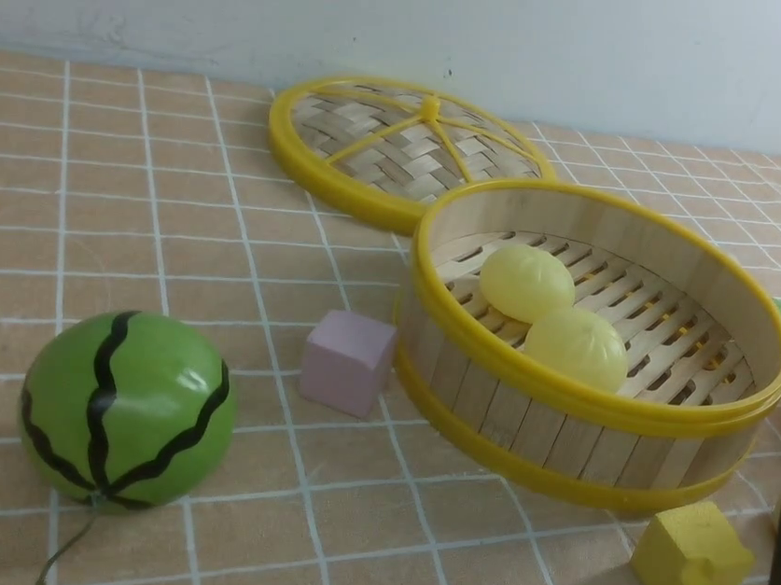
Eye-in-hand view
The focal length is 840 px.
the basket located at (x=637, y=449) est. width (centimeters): 19.0
